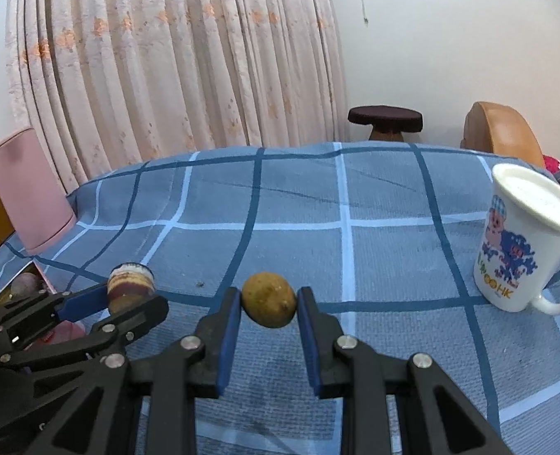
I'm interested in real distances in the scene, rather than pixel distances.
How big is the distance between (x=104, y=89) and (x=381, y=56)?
7.241 ft

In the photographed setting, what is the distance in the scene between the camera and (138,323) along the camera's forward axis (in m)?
0.114

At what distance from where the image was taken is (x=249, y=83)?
1.325 m

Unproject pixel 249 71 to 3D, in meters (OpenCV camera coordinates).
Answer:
(-0.172, -0.941, 1.311)

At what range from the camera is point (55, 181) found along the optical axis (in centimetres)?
33.8

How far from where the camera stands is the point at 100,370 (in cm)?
5.4

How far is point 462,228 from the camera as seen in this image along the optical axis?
0.222m

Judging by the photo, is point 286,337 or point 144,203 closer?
point 286,337

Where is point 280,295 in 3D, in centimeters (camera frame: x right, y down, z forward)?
(0.0, 3.1, 11.2)

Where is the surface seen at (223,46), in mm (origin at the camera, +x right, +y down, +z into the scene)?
(-295, -989, 1098)

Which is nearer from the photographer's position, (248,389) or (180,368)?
(180,368)

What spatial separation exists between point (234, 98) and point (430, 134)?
1.808m

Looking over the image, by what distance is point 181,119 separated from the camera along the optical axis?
3.665 feet

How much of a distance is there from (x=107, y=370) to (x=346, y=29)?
2676 millimetres

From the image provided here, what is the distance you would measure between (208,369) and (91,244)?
355 millimetres

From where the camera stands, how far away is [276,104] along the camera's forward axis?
158.2cm

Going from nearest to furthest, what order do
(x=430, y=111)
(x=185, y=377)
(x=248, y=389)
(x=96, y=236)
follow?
(x=185, y=377)
(x=248, y=389)
(x=96, y=236)
(x=430, y=111)

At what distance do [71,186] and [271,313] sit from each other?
43.35 inches

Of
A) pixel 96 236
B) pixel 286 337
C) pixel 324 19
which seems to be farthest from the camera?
pixel 324 19

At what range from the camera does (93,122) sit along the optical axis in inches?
30.42

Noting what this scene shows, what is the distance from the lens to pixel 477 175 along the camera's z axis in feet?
0.792

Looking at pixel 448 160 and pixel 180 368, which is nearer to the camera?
pixel 180 368

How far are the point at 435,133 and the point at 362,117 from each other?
0.847 metres
